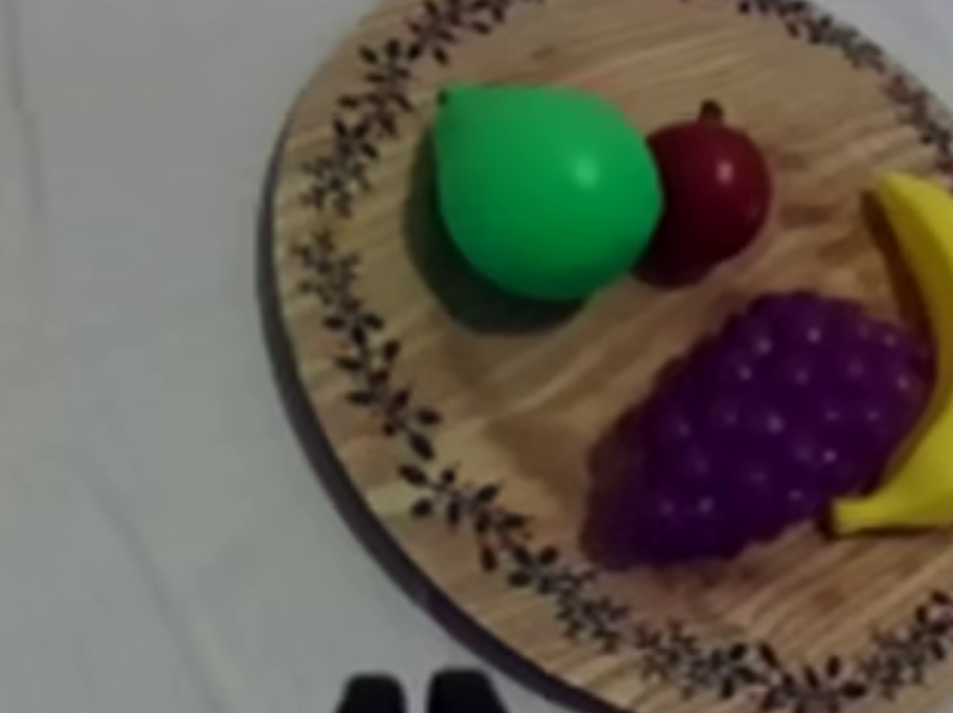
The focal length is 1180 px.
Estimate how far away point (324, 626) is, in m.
0.341
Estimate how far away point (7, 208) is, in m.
0.373
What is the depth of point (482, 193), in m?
0.354
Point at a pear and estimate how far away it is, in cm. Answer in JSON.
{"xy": [543, 159], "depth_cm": 34.8}
